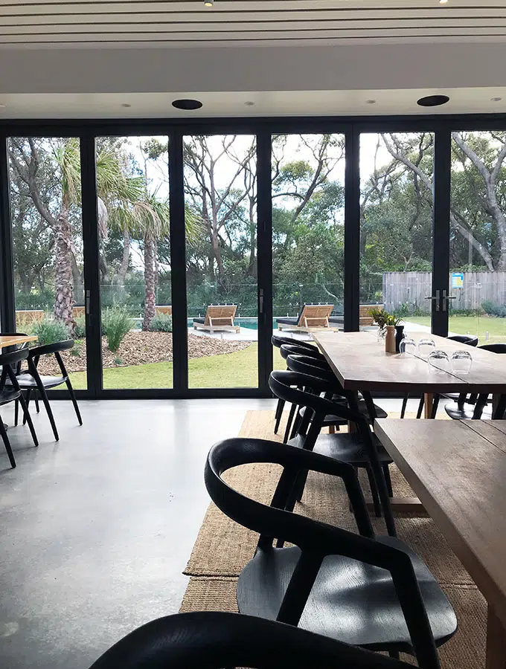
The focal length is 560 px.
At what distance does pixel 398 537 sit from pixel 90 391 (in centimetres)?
479

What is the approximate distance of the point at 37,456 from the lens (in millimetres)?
4391

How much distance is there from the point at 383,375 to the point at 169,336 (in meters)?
4.30

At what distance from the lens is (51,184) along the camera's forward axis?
6.70m

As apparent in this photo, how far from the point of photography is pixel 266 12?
4.68 metres

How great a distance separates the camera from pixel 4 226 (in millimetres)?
6707

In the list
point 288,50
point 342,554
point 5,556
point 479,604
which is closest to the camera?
point 342,554

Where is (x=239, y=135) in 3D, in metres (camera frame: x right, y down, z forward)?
(-0.16, -2.36, 6.60)

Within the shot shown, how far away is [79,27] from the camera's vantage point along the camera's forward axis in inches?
195

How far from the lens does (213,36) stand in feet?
17.0

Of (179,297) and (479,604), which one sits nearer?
(479,604)

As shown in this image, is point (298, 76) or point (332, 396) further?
point (298, 76)

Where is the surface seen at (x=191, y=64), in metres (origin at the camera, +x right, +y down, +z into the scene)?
(-0.60, -2.65, 5.46)

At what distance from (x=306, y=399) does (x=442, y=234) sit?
484 cm

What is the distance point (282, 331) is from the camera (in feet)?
22.2

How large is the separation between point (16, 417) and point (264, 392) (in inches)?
109

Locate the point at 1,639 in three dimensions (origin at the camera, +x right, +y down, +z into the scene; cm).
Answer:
(-94, 115, 209)

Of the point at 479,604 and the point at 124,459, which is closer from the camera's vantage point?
the point at 479,604

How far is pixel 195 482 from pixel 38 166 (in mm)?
4747

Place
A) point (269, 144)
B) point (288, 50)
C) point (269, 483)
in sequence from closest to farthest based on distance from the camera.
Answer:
point (269, 483), point (288, 50), point (269, 144)

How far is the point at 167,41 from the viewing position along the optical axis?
529 centimetres

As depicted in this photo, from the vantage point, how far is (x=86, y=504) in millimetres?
3410

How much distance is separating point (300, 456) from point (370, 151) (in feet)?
18.7
